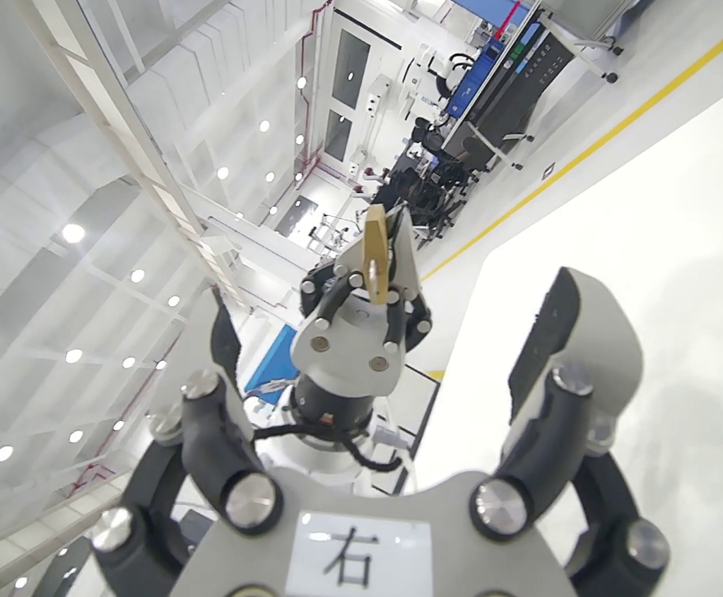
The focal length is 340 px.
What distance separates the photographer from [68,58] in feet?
8.058

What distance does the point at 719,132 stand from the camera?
289 millimetres

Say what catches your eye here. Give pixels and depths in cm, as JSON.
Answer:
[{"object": "small brass-coloured padlock", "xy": [376, 250], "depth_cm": 17.2}]

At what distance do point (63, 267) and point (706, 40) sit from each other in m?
6.330

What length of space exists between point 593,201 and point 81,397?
7495 mm

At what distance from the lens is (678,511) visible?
0.206 meters

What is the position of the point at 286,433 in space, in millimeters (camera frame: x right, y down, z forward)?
(-52, 95, 246)

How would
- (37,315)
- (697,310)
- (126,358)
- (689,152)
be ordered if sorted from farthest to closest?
(126,358)
(37,315)
(689,152)
(697,310)

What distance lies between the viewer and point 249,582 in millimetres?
56

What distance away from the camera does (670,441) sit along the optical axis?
0.757 ft

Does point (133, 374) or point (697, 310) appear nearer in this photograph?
point (697, 310)

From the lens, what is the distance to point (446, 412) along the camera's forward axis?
591mm

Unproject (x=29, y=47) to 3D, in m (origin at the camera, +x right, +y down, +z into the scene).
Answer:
(-3.127, -2.329, 2.705)

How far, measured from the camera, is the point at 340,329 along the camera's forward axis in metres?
0.213

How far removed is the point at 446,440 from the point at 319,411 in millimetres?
375

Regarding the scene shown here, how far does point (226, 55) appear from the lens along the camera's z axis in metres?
4.102

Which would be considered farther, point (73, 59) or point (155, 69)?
point (155, 69)

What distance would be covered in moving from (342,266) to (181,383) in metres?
0.131
